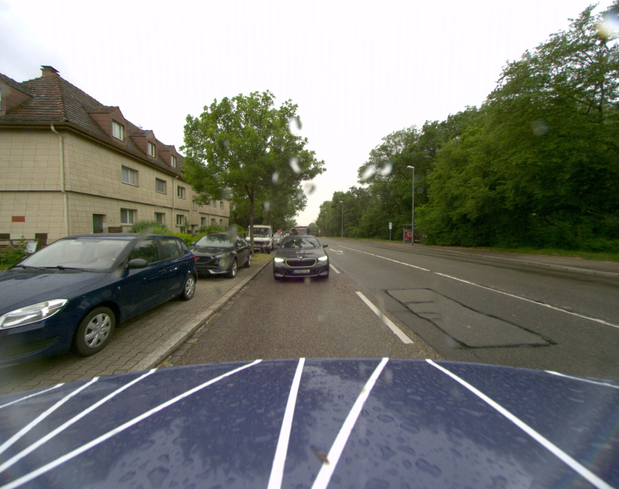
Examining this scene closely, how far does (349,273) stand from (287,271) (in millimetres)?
3211

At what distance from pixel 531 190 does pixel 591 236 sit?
14.4m

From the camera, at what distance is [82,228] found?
12.1m

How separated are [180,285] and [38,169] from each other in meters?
12.3

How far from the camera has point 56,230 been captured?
1129 cm

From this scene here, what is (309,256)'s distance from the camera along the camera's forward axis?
319 inches

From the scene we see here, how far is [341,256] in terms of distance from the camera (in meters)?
16.9

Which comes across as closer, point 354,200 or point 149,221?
point 149,221

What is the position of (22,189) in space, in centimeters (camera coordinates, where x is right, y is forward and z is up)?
(-1322, 1090, 252)

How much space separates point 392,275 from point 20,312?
9.15m

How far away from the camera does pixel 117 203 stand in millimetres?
14435

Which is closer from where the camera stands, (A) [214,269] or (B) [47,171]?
(A) [214,269]

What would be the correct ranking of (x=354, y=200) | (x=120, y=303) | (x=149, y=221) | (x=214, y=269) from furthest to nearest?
1. (x=354, y=200)
2. (x=149, y=221)
3. (x=214, y=269)
4. (x=120, y=303)

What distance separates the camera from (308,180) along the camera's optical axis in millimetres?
14068

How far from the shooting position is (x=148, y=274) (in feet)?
13.3

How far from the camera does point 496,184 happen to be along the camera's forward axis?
19986 millimetres

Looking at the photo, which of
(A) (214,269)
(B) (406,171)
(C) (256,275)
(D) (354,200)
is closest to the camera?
(A) (214,269)

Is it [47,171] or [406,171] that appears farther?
[406,171]

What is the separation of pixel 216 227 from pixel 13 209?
16966 millimetres

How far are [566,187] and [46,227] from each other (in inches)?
1136

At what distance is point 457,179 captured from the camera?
2315 centimetres

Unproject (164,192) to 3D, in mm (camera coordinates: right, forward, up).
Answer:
(-11958, 19814, 4283)

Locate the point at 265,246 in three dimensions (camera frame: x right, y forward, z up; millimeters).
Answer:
(-3255, 17860, -162)
